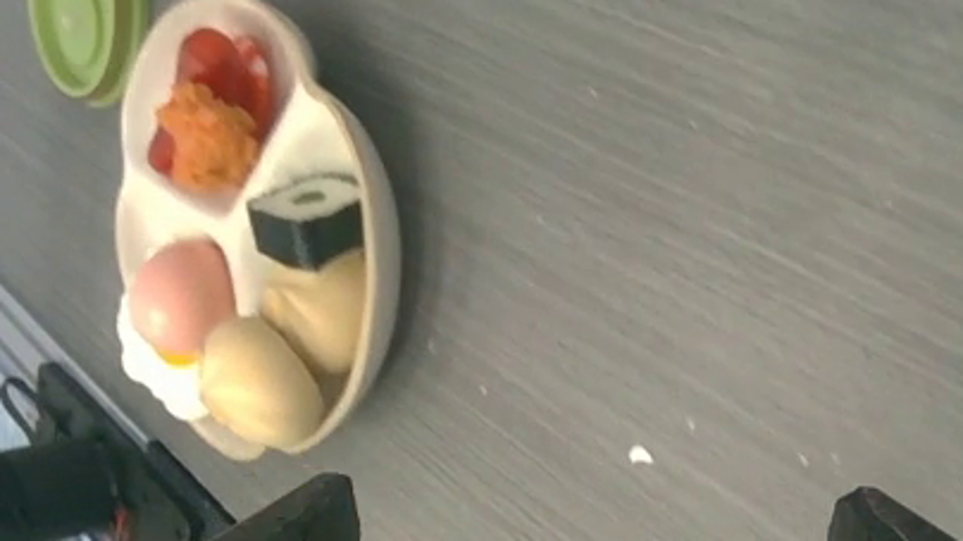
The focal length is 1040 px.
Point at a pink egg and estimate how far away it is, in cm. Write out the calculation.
Position in the image: (179, 299)
Opposite edges: (143, 336), (223, 255)
Apparent size = sqrt((223 - 143)^2 + (336 - 255)^2) = 114 px
Actual size ≈ 5.2 cm
Distance = focal length * actual size / apparent size = 1040 * 5.2 / 114 = 47.4 cm
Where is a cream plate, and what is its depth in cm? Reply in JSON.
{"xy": [318, 141], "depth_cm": 42.1}
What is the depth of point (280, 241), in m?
0.415
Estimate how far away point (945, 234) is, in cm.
29.5
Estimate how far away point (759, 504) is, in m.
0.352
